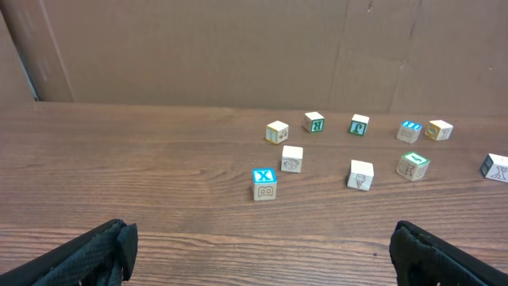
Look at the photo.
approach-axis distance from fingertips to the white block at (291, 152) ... 282 millimeters
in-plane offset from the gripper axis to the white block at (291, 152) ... Right 56 millimeters and down 115 millimeters
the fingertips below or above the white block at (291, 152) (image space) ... Below
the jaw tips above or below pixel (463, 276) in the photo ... Above
